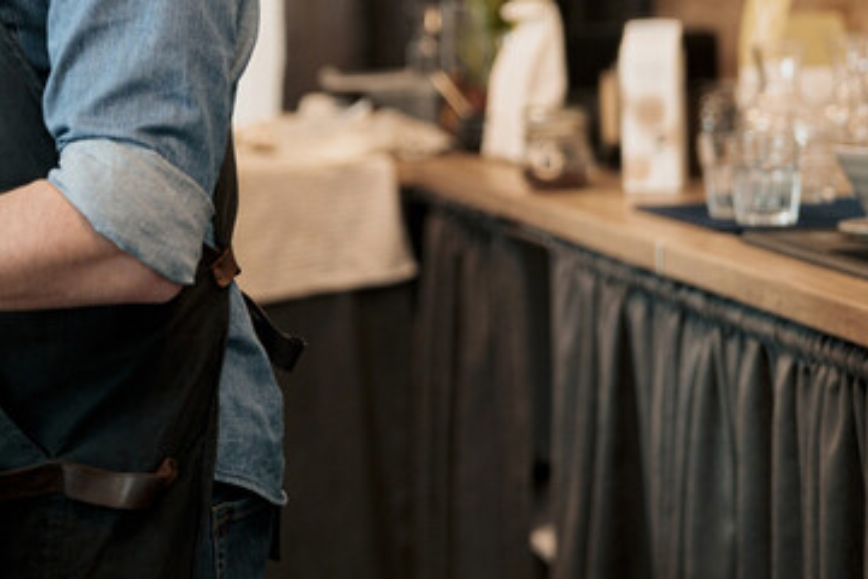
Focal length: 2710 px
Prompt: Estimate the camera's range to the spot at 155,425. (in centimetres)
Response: Around 229.7 centimetres.

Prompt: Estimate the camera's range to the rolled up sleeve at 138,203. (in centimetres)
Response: Around 209.0 centimetres.

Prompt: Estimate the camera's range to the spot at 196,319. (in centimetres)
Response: Around 230.6 centimetres.

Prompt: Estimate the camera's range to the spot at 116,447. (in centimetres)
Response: Around 229.5 centimetres.

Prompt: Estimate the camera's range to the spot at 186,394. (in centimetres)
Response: Around 231.1 centimetres.

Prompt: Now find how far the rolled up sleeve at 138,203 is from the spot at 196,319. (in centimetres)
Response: Around 24.1 centimetres.

